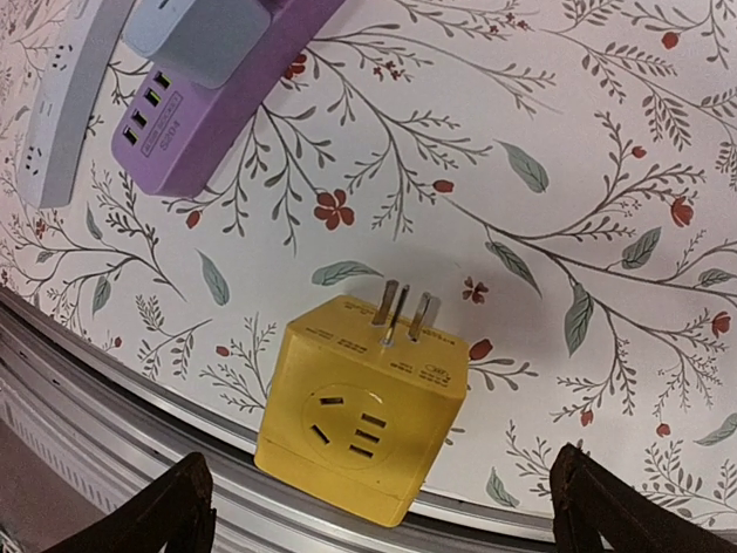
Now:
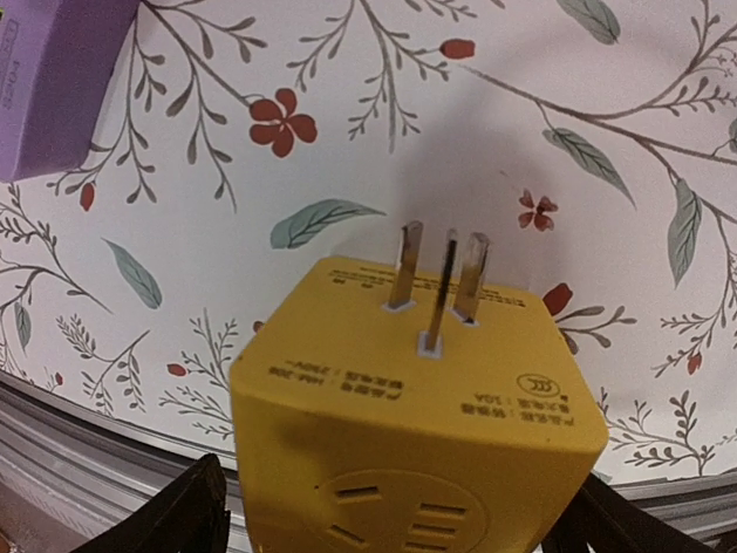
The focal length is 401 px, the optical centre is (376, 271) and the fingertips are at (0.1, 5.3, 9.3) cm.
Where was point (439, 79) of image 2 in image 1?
[429, 202]
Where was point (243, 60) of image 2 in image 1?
[319, 165]
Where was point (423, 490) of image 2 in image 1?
[365, 404]
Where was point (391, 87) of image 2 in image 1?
[401, 202]
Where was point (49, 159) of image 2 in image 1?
[175, 188]
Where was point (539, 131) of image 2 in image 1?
[483, 242]
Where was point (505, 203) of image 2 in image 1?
[455, 282]
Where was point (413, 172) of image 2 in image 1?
[403, 255]
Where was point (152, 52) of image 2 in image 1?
[263, 141]
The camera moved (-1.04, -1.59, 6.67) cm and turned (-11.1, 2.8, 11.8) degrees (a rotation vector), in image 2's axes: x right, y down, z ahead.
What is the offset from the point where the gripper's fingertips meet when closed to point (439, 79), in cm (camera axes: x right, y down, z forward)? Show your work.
Same point in image 1: (429, 202)
Lens distortion: noticeable, but triangulation still works here
Corrected for the turn = (429, 202) rotated by (11.1, -2.8, -11.8) degrees = (387, 111)
Shift in x = 387 - 439 = -52 px
Pixels from centre = 387 - 376 = 11 px
Depth = (focal length · move right - pixels from centre · move ahead) / shift = (401 · (-1.04) - 11 · 6.67) / (-52) = (-417.04 - 73.37) / (-52) = -490.41 / (-52) = 9.4 cm
Right of the camera ≈ 1.6 cm
Down from the camera ≈ -5.0 cm
Offset = (right, down, depth) - fingertips = (1.6, -5.0, 9.4) - (0.1, 5.3, 9.3) = (1.5, -10.3, 0.1) cm
Would the fingertips close on that exact spot? no
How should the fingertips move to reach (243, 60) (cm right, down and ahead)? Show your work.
Same point in image 1: (319, 165)
Lens distortion: too large to triangulate
Estimated depth ≈ 9.2 cm
Right of the camera ≈ -3.5 cm
Down from the camera ≈ -5.6 cm
Offset = (right, down, depth) - fingertips = (-3.5, -5.6, 9.2) - (0.1, 5.3, 9.3) = (-3.6, -10.9, -0.1) cm
Would the fingertips close on that exact spot? no
